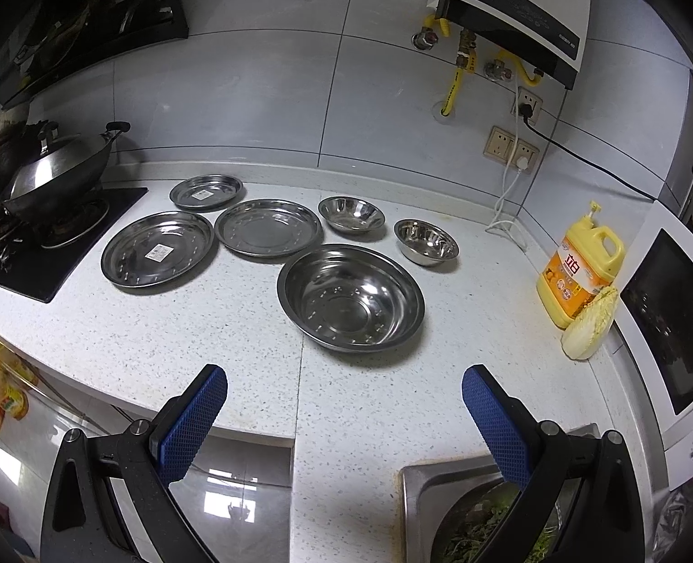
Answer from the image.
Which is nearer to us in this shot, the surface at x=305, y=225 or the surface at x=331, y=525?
the surface at x=331, y=525
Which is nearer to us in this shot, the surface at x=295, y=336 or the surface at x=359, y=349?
the surface at x=359, y=349
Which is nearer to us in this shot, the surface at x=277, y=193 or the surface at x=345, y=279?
the surface at x=345, y=279
